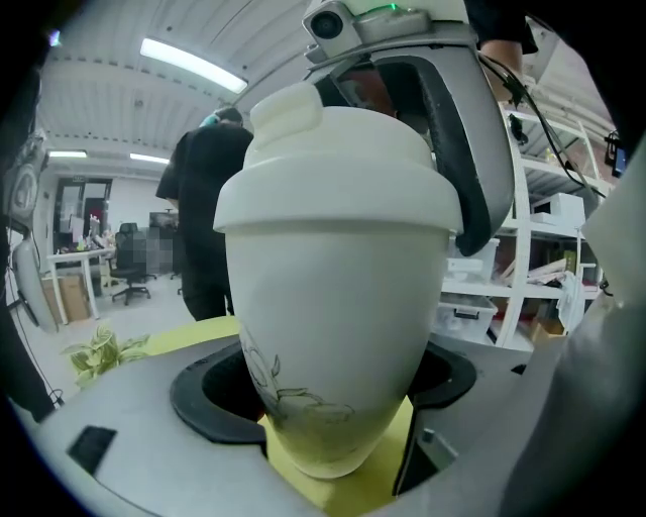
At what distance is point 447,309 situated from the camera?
86.4 centimetres

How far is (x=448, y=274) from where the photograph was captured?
0.88 metres

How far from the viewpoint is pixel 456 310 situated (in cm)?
82.2
